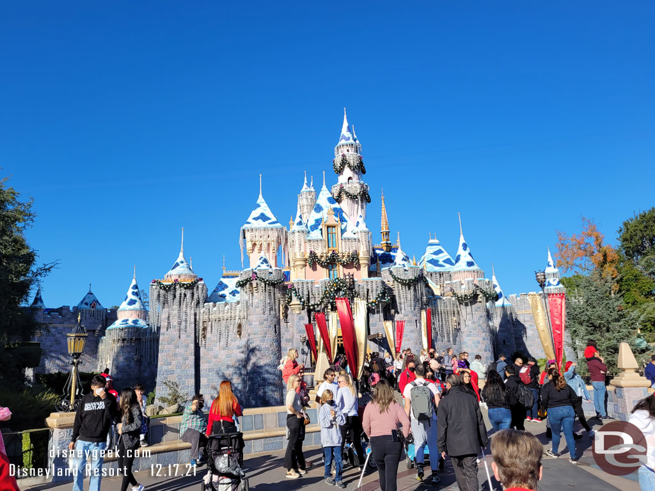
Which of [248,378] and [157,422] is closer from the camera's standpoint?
[157,422]

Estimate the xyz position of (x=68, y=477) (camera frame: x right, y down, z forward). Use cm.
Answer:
(-427, 384, 813)

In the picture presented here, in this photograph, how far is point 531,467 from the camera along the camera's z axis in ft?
8.76

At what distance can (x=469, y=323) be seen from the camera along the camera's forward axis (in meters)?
31.0

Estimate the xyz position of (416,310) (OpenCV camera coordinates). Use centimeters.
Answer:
(525, 385, 2922)

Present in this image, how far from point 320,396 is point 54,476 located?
14.9ft

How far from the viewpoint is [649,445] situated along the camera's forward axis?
163 inches

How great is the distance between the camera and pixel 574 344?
66.1 ft

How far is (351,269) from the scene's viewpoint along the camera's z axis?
101 feet

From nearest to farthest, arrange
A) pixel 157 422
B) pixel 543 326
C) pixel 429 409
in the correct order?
pixel 429 409
pixel 157 422
pixel 543 326

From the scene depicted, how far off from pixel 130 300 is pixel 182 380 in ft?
25.3

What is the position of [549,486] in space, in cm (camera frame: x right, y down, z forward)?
(299, 326, 665)

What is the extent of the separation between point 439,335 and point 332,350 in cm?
933

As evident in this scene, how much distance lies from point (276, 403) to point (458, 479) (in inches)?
908

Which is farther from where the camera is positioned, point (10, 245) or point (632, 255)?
point (632, 255)

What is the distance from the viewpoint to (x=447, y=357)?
29.1 metres

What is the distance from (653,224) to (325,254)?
26.0 metres

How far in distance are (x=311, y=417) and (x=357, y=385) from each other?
2009mm

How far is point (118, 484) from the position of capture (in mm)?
7793

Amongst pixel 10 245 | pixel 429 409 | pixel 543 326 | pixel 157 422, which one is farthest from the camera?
pixel 10 245

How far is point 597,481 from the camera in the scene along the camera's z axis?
689cm

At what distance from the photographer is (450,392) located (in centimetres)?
595

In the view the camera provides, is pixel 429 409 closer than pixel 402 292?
Yes
